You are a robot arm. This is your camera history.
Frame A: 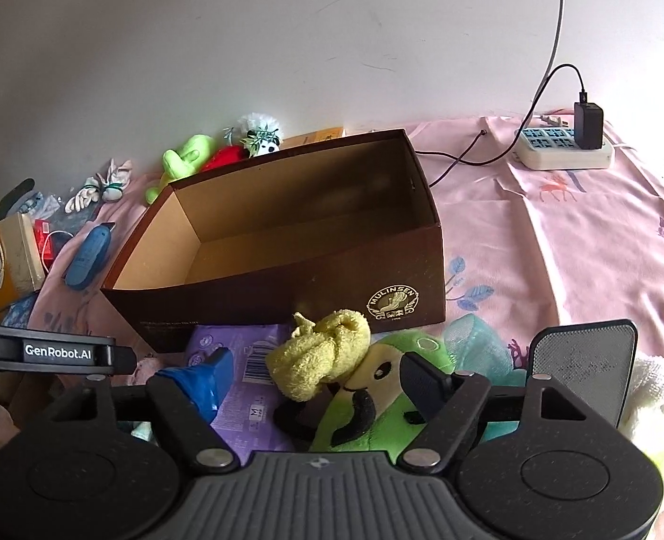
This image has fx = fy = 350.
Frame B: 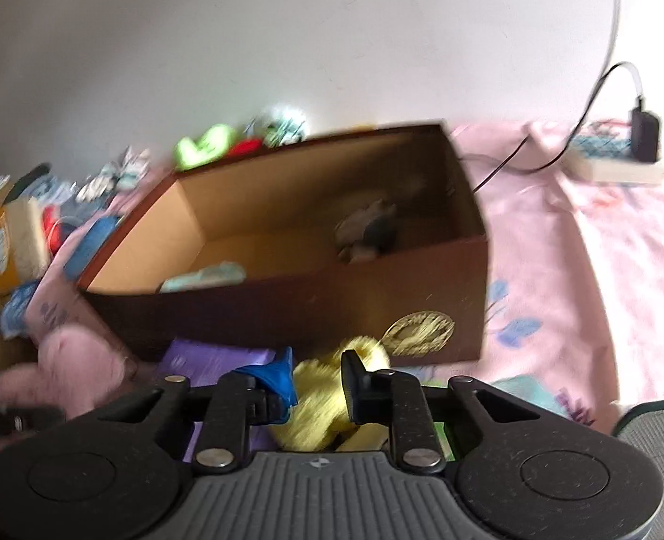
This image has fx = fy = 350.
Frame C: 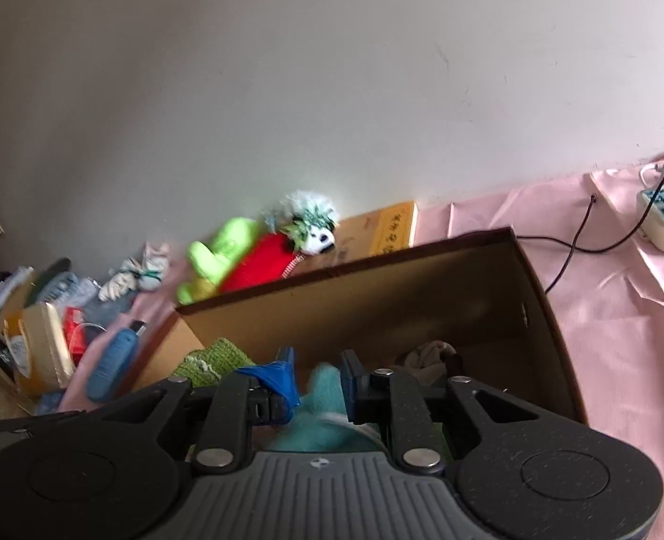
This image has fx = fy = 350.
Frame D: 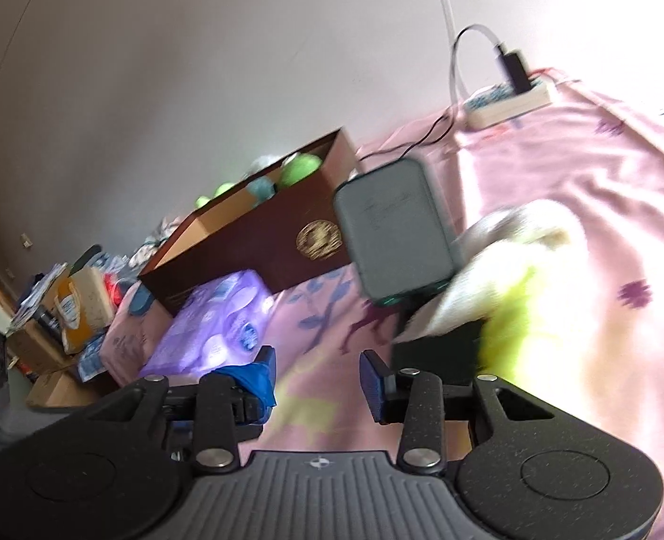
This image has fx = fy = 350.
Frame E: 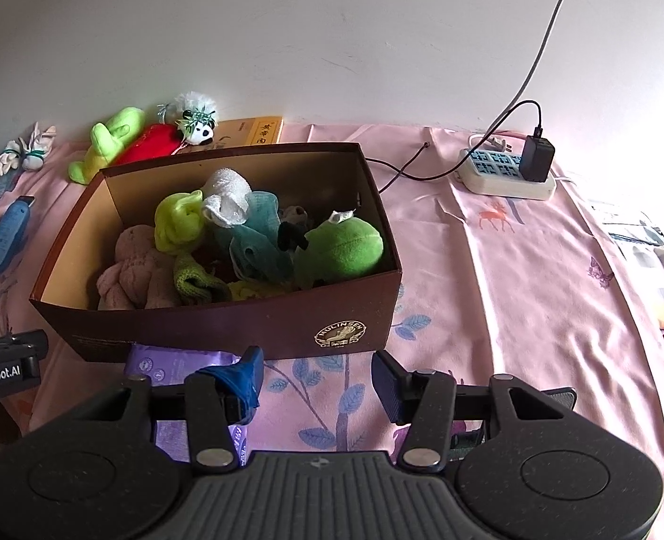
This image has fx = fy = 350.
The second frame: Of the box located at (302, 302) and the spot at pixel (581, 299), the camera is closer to the box located at (302, 302).
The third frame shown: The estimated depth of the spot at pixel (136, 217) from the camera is 29.1 in.
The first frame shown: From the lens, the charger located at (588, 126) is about 15.0 in away.
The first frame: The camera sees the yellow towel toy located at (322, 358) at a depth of 8.5 in.
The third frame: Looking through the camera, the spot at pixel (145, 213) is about 28.5 in away.
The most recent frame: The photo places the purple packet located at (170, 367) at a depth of 9.6 in.
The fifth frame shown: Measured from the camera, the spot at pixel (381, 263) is 10.5 in away.
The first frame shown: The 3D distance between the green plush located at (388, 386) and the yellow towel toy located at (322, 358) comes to 1.8 in.
